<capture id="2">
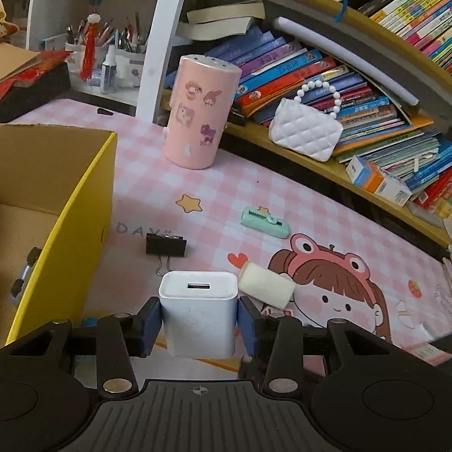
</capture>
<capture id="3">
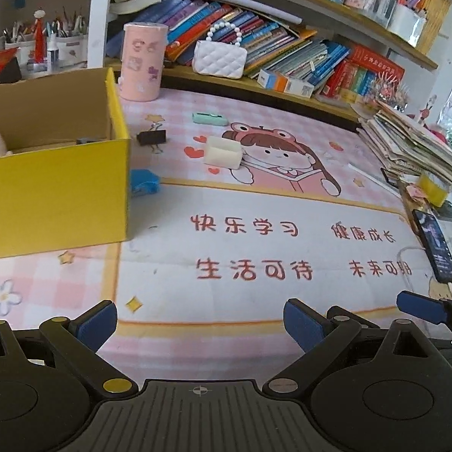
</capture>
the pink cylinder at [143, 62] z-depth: 473 millimetres
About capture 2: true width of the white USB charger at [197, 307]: 36 millimetres
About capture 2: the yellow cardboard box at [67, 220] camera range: 157 millimetres
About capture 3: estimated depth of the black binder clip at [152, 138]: 420 millimetres
